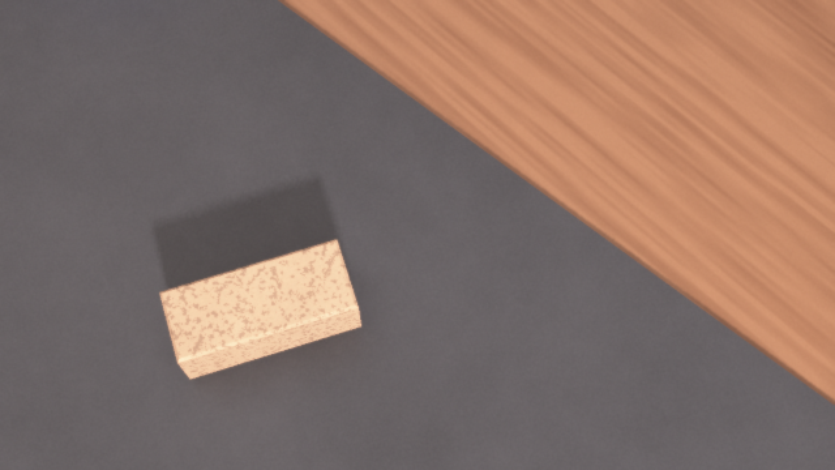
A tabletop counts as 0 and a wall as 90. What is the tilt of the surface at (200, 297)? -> 0°
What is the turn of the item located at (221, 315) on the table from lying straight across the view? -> 18°
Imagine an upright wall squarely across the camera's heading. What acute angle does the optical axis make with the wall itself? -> 20°
